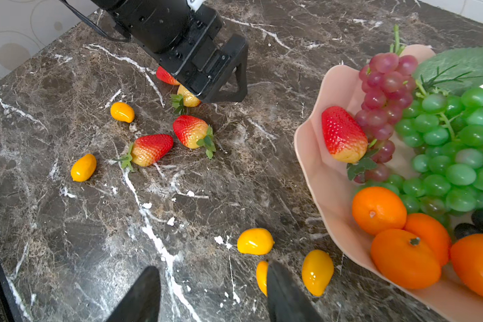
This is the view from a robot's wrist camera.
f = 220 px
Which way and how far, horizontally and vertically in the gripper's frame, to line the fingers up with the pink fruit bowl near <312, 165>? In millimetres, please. right 107 mm; down 33 mm
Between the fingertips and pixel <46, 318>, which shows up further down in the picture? pixel <46, 318>
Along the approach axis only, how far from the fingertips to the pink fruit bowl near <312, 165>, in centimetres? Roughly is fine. approx. 14 cm
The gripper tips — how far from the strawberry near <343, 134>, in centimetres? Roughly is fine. approx. 21 cm
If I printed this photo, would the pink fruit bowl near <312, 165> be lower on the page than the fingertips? no
